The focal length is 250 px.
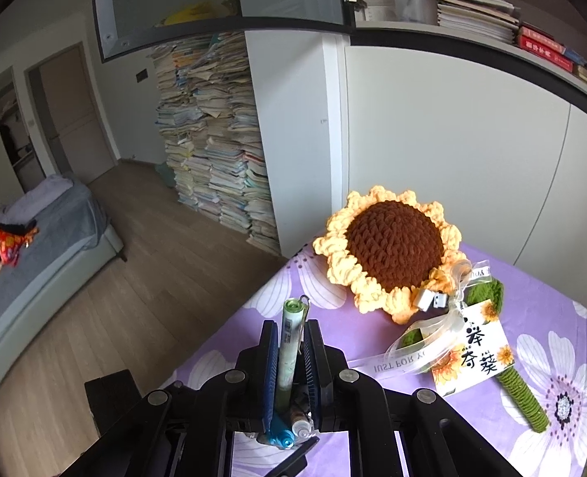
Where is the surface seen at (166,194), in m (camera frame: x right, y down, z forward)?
(-0.971, -0.358, 1.768)

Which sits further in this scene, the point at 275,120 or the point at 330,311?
the point at 275,120

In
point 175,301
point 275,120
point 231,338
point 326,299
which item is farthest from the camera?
point 175,301

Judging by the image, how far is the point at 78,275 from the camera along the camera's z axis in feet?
3.153

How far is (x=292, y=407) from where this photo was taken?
0.347 ft

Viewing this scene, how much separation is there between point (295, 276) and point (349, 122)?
17.48 inches

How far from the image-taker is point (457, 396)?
0.193 metres

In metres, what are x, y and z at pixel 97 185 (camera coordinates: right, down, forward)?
(-2.395, -0.719, 2.406)

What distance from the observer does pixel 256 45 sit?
0.518m

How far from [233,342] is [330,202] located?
1.686 feet

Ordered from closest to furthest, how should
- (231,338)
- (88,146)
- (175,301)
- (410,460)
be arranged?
(410,460) → (231,338) → (175,301) → (88,146)

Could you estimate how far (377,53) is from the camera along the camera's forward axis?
1.412ft

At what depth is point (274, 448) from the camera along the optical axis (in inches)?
7.15

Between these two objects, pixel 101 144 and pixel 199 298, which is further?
pixel 101 144

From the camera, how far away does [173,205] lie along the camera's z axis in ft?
5.281

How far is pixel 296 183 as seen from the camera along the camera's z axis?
741 mm

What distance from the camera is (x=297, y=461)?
0.131 metres

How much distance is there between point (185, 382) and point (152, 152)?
100.67 inches

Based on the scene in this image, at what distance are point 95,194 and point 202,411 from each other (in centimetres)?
310.2

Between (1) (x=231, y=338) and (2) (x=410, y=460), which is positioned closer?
(2) (x=410, y=460)

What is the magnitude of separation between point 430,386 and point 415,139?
1.663 feet

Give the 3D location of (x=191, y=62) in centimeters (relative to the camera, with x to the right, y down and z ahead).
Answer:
(-42.7, -76.8, 83.3)

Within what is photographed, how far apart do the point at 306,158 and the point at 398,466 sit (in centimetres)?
68.2
